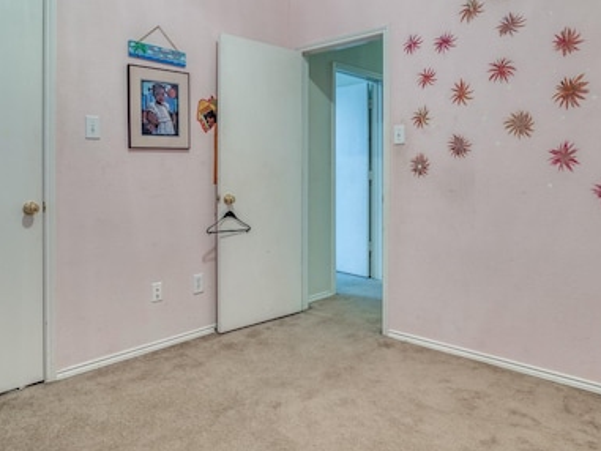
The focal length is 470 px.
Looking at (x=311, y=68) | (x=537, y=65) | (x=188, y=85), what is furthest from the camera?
(x=311, y=68)

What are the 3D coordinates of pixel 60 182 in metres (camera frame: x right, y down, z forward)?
(-1.21, -0.22, 2.35)

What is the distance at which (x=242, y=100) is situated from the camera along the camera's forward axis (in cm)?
308

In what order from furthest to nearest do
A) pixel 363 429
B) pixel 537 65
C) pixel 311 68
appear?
pixel 311 68 > pixel 537 65 > pixel 363 429

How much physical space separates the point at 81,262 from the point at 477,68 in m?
2.38

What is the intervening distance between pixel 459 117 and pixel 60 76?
2.16 metres

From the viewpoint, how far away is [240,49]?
9.93ft

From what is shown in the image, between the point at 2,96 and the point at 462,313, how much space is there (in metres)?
2.64

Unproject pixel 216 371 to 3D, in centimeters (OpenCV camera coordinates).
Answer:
(-44, 76, 256)

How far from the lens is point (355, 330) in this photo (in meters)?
3.22

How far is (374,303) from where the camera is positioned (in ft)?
12.6

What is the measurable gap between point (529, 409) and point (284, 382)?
1.11m

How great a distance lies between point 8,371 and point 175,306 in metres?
0.93

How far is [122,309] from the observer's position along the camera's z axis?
2677 mm

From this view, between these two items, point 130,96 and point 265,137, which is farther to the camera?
point 265,137

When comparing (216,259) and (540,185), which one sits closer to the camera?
(540,185)

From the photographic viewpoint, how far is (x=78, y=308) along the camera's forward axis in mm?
2494

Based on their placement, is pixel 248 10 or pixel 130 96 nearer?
pixel 130 96

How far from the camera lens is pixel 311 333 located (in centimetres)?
316

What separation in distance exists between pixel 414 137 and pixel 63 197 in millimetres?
2003

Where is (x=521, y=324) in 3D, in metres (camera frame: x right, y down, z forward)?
(1.16, 0.51, 2.59)

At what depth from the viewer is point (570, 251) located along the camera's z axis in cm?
239

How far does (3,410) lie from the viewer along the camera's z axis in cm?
212
